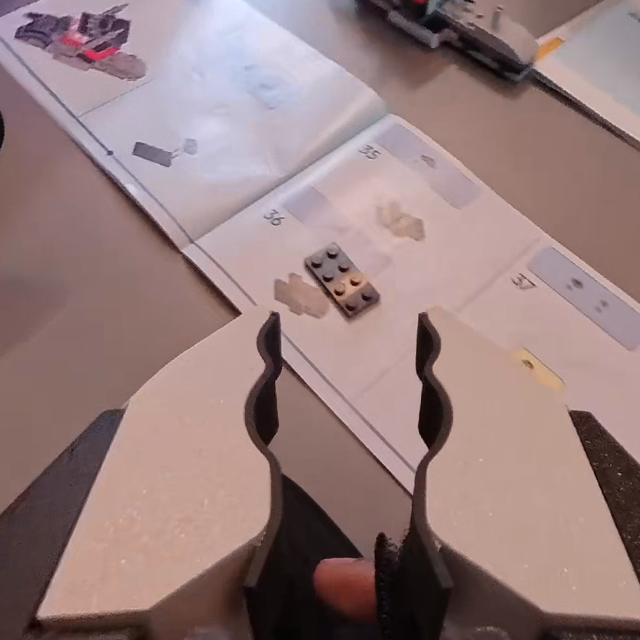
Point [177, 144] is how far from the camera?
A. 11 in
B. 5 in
A
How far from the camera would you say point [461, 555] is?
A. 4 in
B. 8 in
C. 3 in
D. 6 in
C
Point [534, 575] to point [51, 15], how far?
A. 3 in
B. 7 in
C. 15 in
C
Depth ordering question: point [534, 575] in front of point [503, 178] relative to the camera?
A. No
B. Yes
B
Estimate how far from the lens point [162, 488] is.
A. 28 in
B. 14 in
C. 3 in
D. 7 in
C
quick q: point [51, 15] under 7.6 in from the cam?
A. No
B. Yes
A
